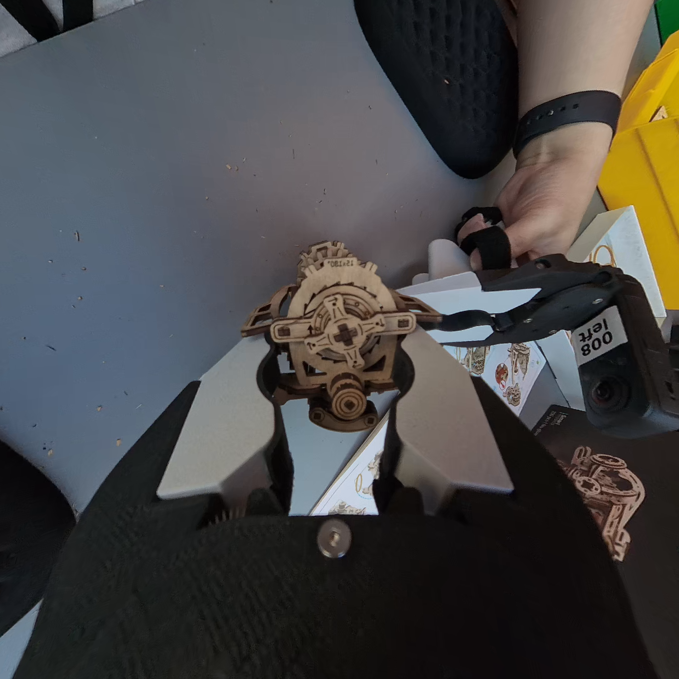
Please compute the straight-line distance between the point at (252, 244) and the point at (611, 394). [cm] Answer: 24.9 cm
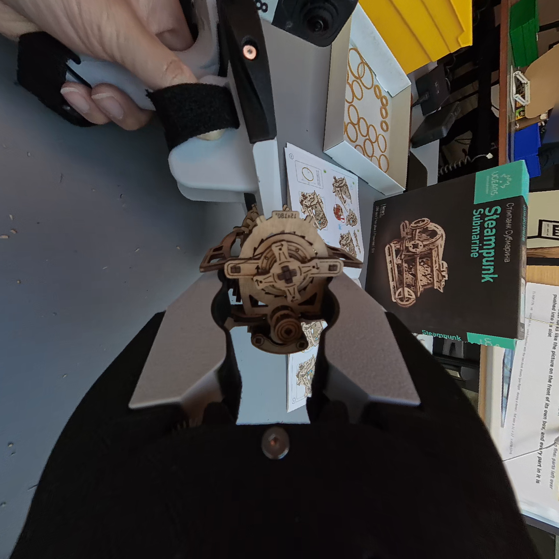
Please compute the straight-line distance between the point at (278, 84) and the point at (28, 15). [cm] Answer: 21.6 cm
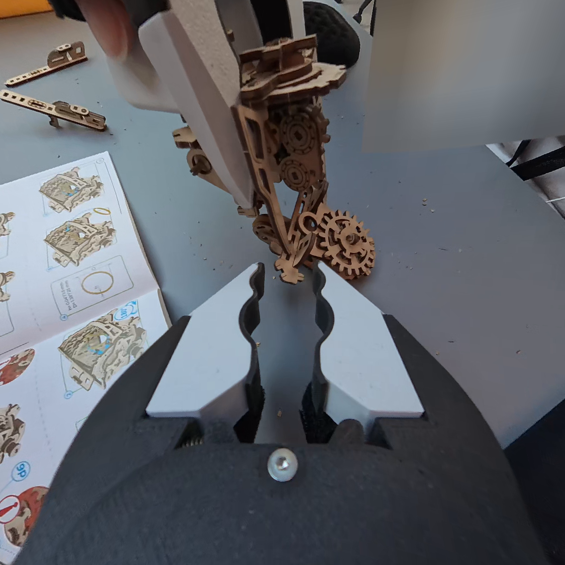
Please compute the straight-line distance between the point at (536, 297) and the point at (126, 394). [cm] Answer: 23.6 cm
